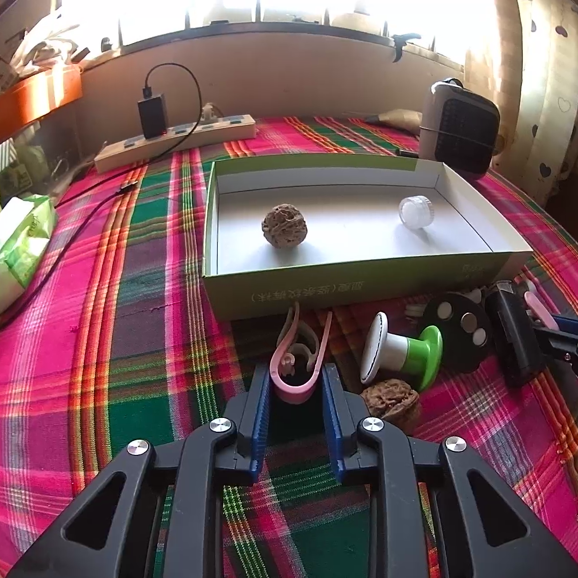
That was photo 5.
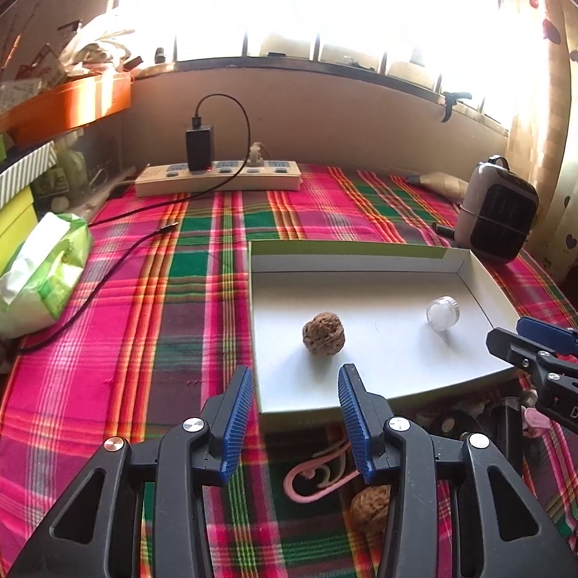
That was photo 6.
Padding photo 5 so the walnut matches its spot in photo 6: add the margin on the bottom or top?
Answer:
Top.
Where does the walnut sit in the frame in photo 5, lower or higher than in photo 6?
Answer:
Higher.
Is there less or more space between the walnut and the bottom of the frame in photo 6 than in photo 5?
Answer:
Less.
